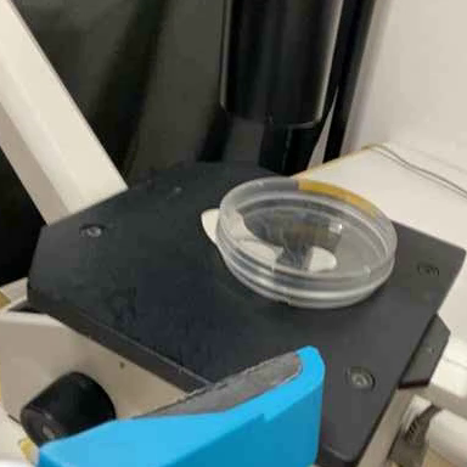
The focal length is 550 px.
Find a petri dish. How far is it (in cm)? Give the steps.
Position in the image: (308, 286)
Edge pixels: (215, 226), (394, 261)
Apparent span = sqrt((394 - 215)^2 + (261 - 226)^2) = 182 px
True span ≈ 9.1 cm
Distance = focal length * true span / apparent span = 550 * 9.1 / 182 = 27.5 cm
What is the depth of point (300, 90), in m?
0.227
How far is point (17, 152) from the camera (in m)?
0.332
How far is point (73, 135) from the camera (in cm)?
33.3
